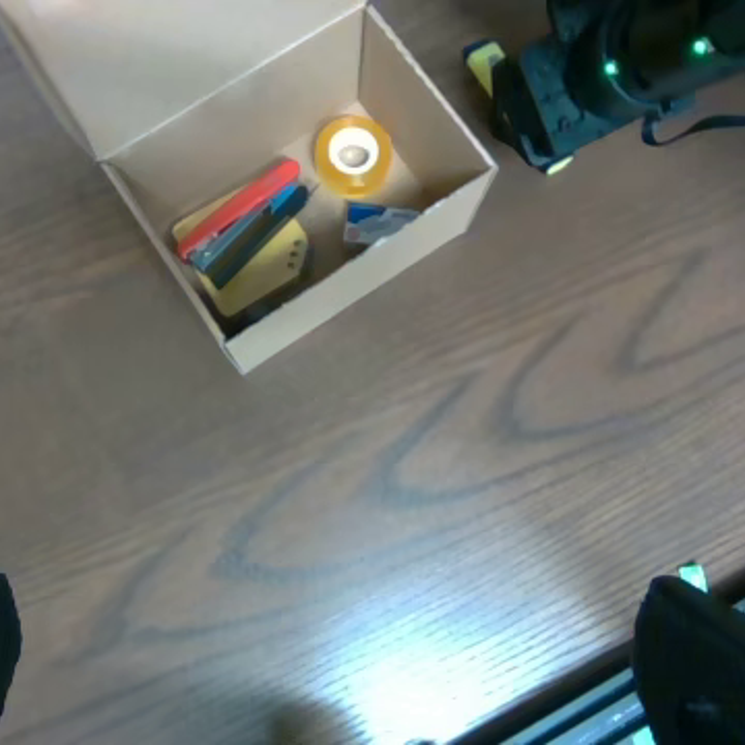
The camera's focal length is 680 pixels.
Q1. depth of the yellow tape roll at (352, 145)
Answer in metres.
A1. 0.489

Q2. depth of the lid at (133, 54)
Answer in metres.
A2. 0.412

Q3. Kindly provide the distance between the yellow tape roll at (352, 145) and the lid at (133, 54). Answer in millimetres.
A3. 162

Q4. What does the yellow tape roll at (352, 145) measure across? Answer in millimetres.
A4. 55

